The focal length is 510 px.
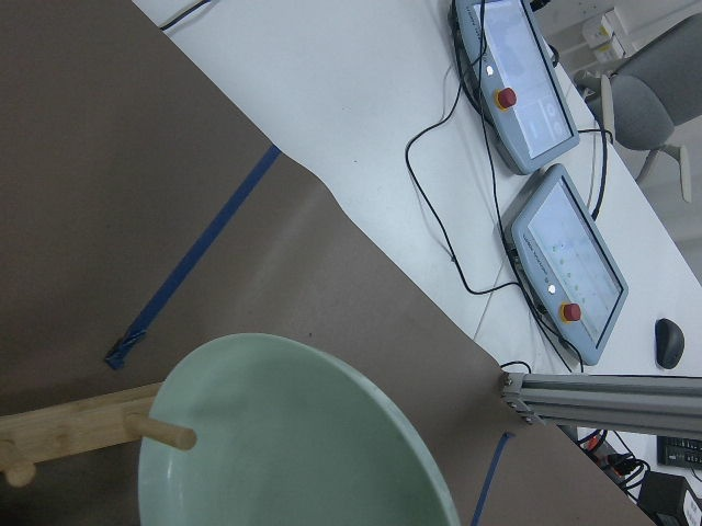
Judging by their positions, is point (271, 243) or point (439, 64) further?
point (439, 64)

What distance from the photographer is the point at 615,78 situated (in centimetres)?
146.8

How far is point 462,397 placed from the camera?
54.2 centimetres

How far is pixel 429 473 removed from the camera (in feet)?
0.604

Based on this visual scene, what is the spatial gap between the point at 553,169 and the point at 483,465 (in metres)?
0.537

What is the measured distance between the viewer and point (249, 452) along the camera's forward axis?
25.5 centimetres

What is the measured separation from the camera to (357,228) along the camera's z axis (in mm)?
484

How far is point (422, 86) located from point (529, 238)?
0.284m

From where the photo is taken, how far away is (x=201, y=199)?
0.396 metres

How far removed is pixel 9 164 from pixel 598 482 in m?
0.743

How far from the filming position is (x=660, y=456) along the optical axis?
3.326 feet

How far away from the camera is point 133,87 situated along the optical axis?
0.380m

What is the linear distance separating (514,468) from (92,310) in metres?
0.475

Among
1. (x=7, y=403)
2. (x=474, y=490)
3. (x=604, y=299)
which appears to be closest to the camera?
(x=7, y=403)

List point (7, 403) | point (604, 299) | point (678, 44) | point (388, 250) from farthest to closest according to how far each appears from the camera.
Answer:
point (678, 44) → point (604, 299) → point (388, 250) → point (7, 403)

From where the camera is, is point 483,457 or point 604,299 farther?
point 604,299

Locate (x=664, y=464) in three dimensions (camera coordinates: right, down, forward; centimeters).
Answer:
(62.6, 39.8, 101.2)

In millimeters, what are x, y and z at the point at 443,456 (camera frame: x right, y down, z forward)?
(94, 194, 516)

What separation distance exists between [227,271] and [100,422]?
166 mm

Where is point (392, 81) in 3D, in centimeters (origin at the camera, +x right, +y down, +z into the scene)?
(5.6, -25.1, 69.6)

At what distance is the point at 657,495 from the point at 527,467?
0.526 metres

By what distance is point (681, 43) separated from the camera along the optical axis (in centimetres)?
136.2

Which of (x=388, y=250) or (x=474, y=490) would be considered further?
(x=388, y=250)
